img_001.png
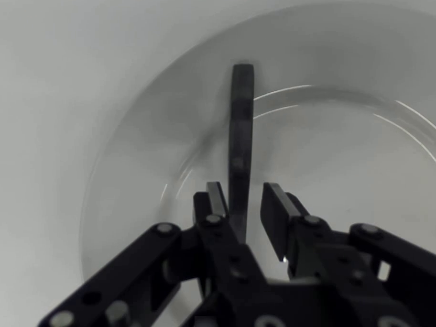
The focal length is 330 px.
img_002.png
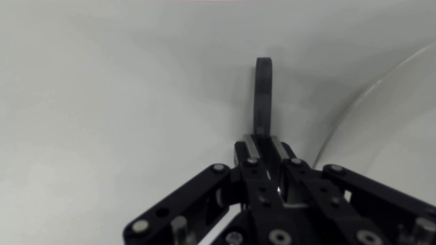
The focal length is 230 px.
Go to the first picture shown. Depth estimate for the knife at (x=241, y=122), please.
169 mm
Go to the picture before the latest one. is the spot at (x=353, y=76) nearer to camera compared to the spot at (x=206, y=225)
nope
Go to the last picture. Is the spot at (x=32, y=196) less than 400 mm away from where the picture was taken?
yep
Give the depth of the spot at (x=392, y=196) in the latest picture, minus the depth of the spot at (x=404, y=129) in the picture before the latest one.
-97 mm
